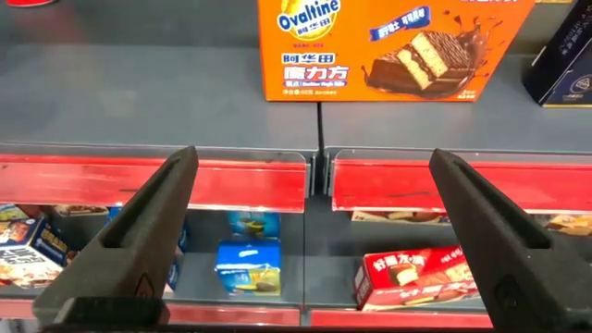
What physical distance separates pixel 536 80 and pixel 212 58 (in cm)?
29.5

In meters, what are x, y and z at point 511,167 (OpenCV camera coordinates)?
(0.159, 0.002, 0.219)

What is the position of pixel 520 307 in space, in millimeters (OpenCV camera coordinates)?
(56, 35, 74)

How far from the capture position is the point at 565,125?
23.8 cm

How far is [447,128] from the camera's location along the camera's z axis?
0.237 metres

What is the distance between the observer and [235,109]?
253 millimetres

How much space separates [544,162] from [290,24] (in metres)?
0.210

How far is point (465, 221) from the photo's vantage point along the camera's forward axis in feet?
0.324

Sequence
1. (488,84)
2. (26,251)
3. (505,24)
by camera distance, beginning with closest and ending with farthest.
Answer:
(505,24), (488,84), (26,251)

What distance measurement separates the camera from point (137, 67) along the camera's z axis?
0.290 metres

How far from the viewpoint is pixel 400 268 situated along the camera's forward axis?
0.475 meters

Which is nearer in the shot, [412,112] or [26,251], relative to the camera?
[412,112]

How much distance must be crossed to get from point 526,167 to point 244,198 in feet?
0.693

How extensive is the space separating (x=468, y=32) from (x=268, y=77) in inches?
5.81

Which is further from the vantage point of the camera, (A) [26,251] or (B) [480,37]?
(A) [26,251]

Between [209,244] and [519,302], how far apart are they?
58.2 cm

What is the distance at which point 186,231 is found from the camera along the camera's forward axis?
1.977ft

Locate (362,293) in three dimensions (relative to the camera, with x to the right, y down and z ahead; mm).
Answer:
(116, 220, 514)

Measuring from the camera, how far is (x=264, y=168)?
224mm

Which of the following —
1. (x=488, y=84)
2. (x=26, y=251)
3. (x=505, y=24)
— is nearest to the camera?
(x=505, y=24)

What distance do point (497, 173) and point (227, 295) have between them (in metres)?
0.486

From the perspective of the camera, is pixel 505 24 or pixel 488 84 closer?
pixel 505 24

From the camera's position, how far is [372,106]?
0.832ft
